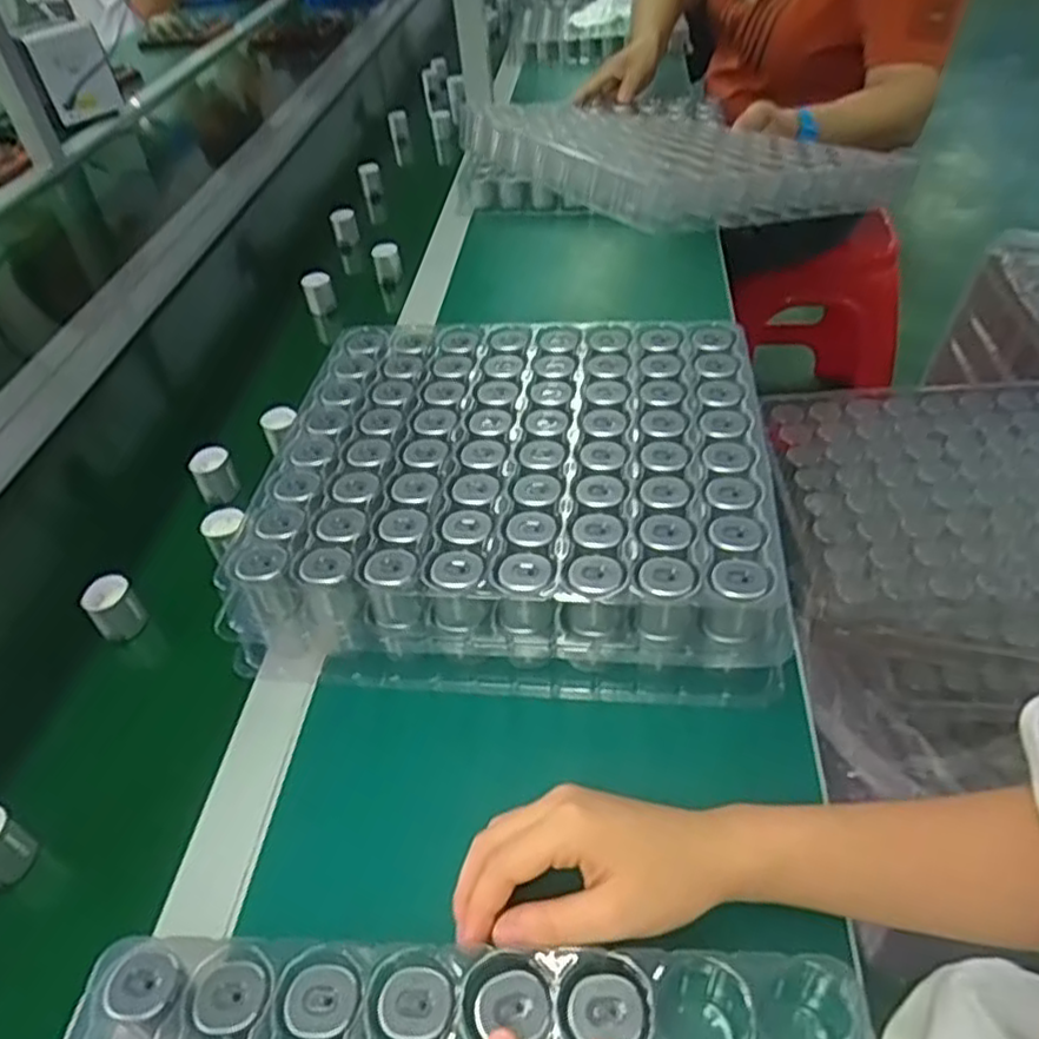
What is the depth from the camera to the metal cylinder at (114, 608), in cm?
55.7
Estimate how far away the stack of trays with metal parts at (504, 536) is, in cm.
57.1
